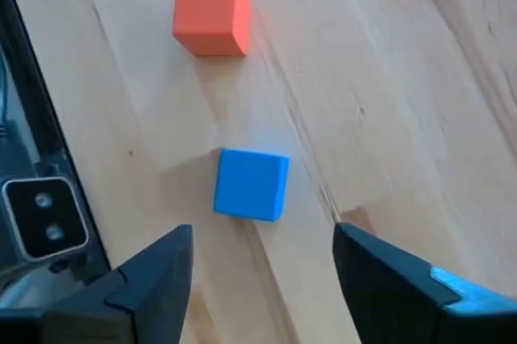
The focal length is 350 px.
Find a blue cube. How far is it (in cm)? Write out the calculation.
Pixel: (252, 172)
Opposite edges: (246, 217), (255, 153)
Apparent size = sqrt((255 - 246)^2 + (217 - 153)^2) = 65 px
Physical size: about 3.0 cm
Distance = focal length * physical size / apparent size = 350 * 3.0 / 65 = 16.2 cm
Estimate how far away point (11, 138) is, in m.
0.193
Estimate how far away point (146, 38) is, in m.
0.199
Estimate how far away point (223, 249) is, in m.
0.190
